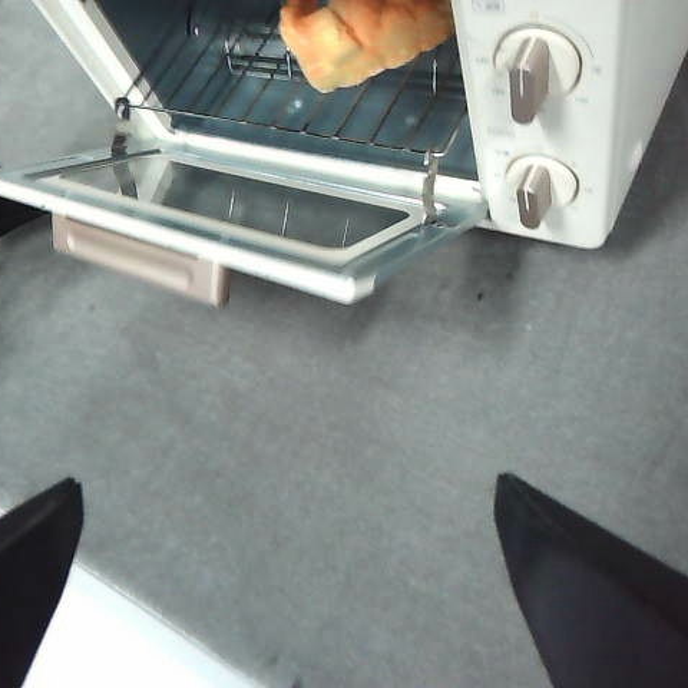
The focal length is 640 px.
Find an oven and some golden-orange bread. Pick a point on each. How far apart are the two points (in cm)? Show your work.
Oven: pixel (513, 129), depth ≈ 31.2 cm
Golden-orange bread: pixel (344, 42), depth ≈ 33.5 cm
Difference in the image plane ≈ 9.5 cm
Depth difference = 33.5 − 31.2 = 2.3 cm
Distance = √(difference in the image plane² + depth difference²) = √(9.5² + 2.3²) = 9.8 cm
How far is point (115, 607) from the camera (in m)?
0.39
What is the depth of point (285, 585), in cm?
36.0
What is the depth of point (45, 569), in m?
0.11
